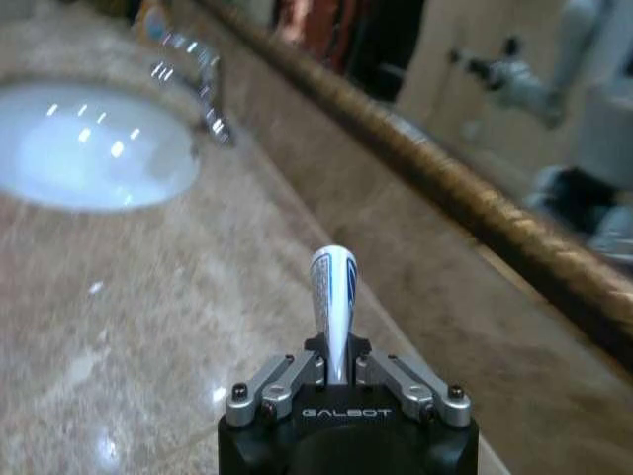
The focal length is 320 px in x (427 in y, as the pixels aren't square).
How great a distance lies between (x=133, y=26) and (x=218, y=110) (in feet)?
2.270

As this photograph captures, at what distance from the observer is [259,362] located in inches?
12.87

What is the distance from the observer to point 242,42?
0.717 metres

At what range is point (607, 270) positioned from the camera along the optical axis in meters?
0.243

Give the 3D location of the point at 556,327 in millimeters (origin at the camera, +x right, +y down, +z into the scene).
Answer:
(206, 54, 277)

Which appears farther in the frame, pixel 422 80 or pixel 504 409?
pixel 422 80

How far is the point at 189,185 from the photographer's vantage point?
51.7cm

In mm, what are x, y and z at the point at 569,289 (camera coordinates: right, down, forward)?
(204, 27, 260)

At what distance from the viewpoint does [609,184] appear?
903mm

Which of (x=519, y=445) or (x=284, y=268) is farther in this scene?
(x=284, y=268)

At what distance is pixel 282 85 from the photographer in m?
0.599

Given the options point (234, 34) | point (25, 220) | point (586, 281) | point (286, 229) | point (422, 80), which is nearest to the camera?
point (586, 281)

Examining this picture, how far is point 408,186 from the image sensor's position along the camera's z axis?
391mm

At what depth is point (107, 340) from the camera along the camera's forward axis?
295 mm

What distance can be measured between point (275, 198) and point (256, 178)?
0.194ft

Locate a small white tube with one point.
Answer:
[333,291]

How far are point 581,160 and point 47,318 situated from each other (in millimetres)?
1215

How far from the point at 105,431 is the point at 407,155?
0.349 meters
